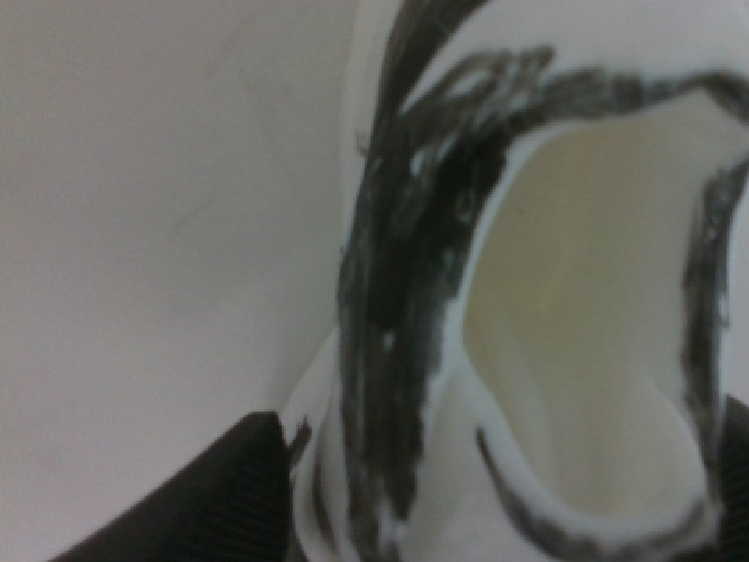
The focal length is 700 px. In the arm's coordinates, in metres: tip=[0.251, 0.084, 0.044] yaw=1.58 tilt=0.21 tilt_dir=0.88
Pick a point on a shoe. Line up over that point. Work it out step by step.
Shoe: pixel (553, 297)
Spot straight below the gripper: (504, 454)
Gap right in the image ≈ 0.011 m
Gap up in the image ≈ 0.022 m
Image right, in the arm's axes = (cos(yaw), sin(yaw)) = (cos(1.58), sin(1.58)) = (-0.009, 1.000)
Image up, in the arm's axes = (-sin(yaw), cos(yaw)) = (-1.000, -0.009)
Move = gap right · image right + gap up · image up = 0.011 · (-0.009, 1.000) + 0.022 · (-1.000, -0.009) = (-0.022, 0.011) m
Goal = tip + move = (0.251, 0.084) + (-0.022, 0.011) = (0.229, 0.095) m
Length of the move = √((-0.022)² + 0.011²) = 0.025 m
Lined up before the move (within 0.02 m)? 0.025 ≥ 0.02, so no
